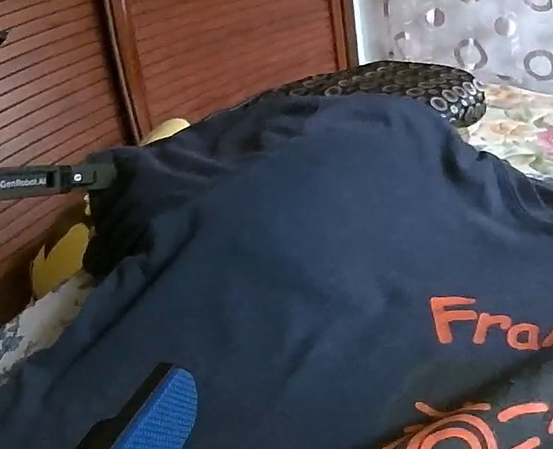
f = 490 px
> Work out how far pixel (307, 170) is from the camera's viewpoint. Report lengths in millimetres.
388
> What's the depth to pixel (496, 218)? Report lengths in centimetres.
36.7
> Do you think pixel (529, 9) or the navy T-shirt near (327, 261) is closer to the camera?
navy T-shirt near (327, 261)
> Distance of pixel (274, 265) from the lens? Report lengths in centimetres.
34.4
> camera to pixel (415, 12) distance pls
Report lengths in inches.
79.2
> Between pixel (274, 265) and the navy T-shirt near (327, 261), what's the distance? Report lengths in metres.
0.039
